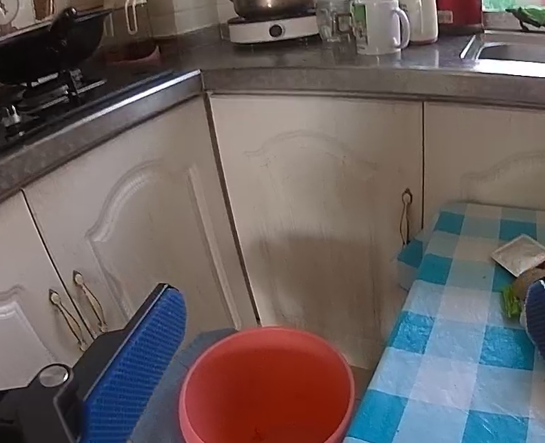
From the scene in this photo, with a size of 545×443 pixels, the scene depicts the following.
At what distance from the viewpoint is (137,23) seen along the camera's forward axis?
0.968 metres

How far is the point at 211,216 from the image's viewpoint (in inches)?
34.81

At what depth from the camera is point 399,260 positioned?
2.415 feet

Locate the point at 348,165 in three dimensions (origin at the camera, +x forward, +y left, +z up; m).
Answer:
(0.712, -0.130, 0.096)

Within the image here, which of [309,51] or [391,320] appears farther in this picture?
[391,320]

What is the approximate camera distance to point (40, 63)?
66.0cm

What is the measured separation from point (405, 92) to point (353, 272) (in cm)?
38.8

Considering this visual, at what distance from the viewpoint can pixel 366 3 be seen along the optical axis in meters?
0.634

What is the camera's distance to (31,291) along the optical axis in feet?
1.811

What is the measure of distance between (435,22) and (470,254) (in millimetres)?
483

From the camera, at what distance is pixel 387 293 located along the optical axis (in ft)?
2.704

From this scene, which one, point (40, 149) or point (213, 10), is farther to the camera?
point (213, 10)

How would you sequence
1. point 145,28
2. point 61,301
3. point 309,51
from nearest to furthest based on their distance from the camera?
1. point 61,301
2. point 309,51
3. point 145,28

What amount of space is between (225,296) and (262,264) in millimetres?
115

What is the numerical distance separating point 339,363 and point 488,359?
192 millimetres

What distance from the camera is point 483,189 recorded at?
60.5 cm

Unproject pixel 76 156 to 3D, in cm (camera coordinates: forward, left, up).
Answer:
(58.6, 30.0, 8.7)

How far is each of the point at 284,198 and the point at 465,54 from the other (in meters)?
0.435

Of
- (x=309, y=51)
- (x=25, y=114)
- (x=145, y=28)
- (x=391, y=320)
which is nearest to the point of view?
(x=25, y=114)

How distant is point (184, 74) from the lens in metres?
0.723

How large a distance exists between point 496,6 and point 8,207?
3.667 feet

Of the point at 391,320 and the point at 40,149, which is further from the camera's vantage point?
the point at 391,320

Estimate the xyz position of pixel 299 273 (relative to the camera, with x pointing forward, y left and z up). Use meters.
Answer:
(0.922, -0.057, -0.113)
